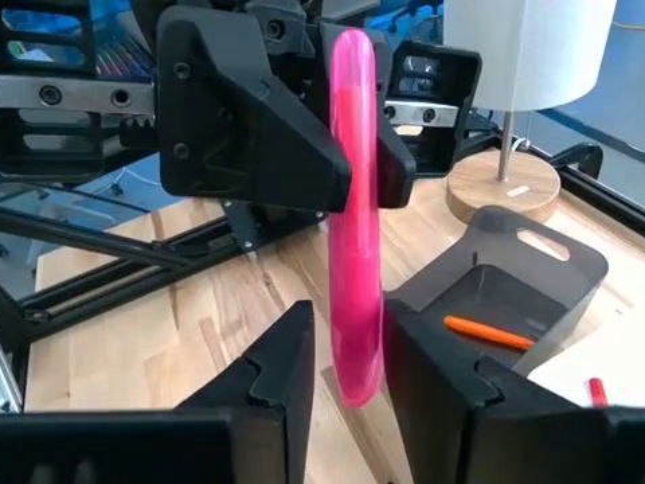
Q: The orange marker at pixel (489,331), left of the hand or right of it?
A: right
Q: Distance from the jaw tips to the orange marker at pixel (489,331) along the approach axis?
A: approx. 11.2 inches
